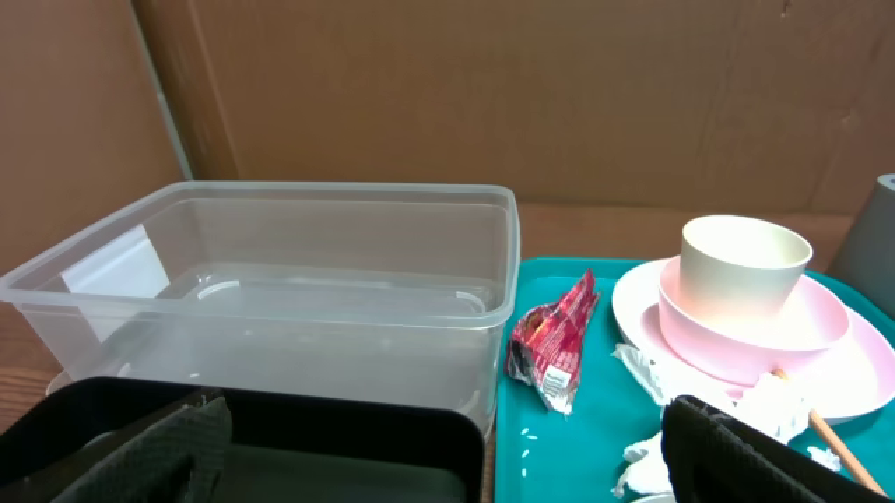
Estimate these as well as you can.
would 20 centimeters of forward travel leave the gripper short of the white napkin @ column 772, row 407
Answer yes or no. No.
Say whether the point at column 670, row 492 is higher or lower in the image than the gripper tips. Lower.
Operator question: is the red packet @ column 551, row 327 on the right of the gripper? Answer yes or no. Yes.
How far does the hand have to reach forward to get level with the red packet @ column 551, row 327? 8.4 inches.
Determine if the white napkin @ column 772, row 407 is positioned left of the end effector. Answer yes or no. No.
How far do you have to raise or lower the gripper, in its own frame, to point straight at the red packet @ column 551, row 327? 5.1 inches down.
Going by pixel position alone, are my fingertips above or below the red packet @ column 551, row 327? Below.
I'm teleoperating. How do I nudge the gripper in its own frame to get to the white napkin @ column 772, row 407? 7.2 inches right, 4.6 inches down, 4.7 inches forward.
